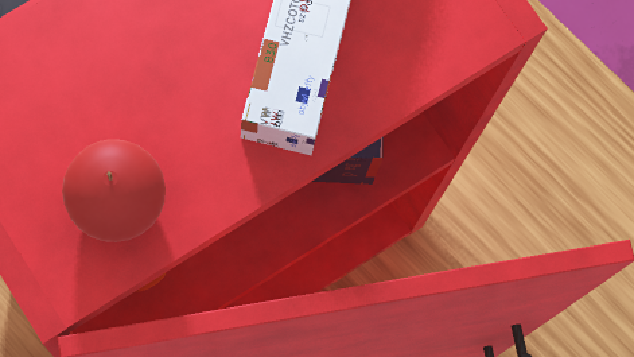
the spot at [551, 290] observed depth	94.6 cm
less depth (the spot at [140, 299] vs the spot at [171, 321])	The spot at [171, 321]
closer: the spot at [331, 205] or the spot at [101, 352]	The spot at [101, 352]
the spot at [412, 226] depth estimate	143.6 cm
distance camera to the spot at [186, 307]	113.5 cm
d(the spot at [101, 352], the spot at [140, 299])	28.7 cm
